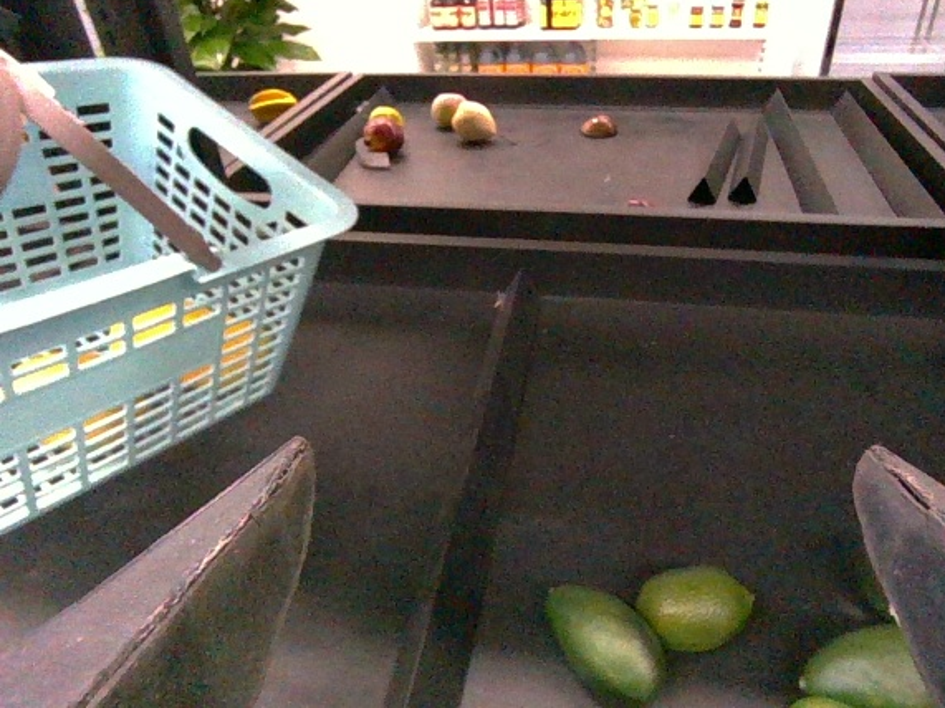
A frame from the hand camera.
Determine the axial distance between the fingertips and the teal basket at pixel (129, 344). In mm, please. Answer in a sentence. The gripper's remaining advance to be level with the teal basket at pixel (129, 344) is 226 mm.
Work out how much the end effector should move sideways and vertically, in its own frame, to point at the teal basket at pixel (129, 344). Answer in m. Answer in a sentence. Aligning the claw with the teal basket at pixel (129, 344) in the gripper frame takes 0.23 m left and 0.12 m down.
